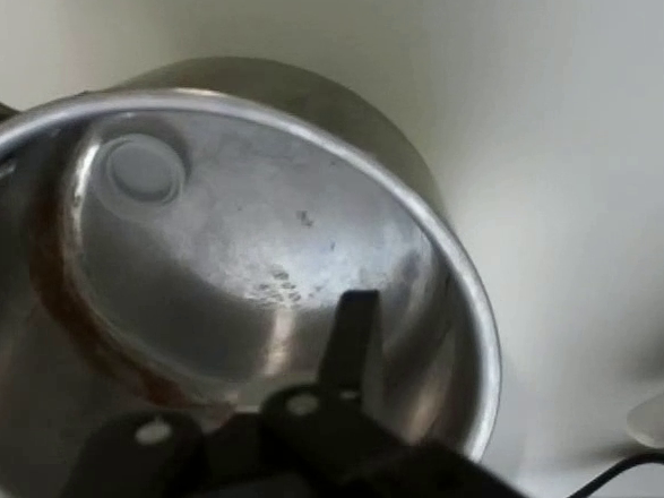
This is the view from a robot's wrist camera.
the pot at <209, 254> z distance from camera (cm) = 28.7
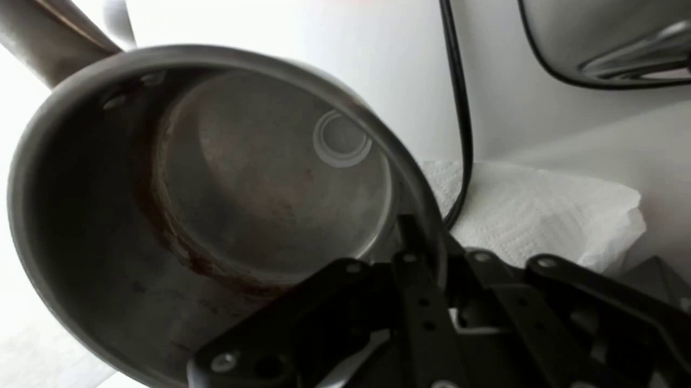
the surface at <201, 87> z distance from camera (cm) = 16.5
